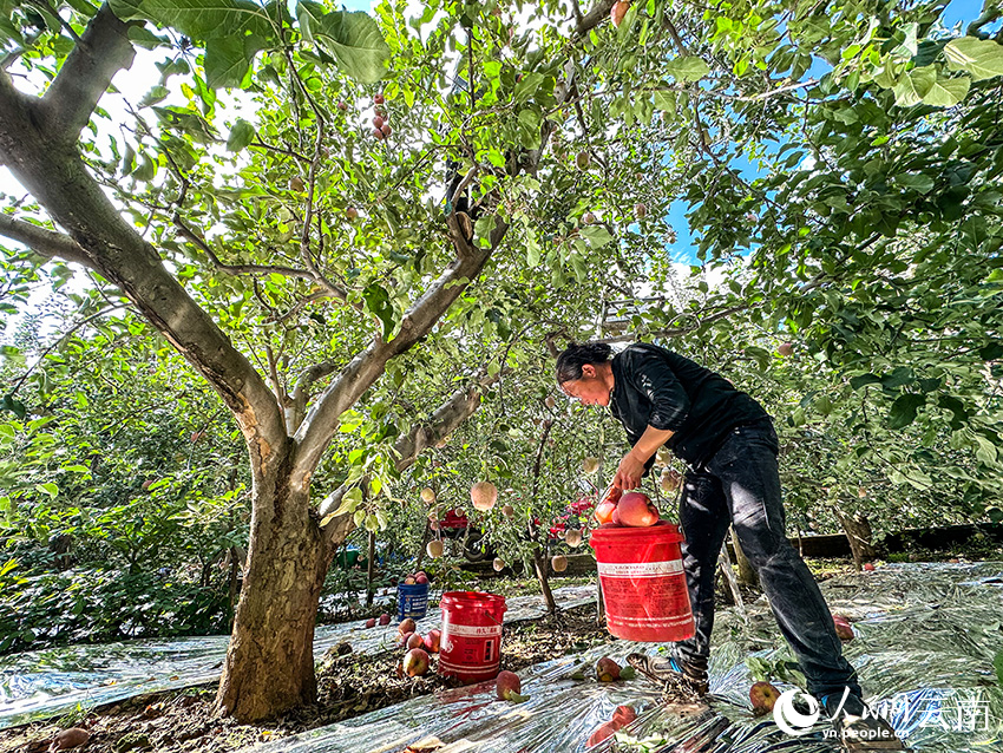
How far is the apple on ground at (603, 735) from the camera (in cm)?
167.4
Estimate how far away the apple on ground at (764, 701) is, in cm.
165.2
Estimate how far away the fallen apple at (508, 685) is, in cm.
230.7
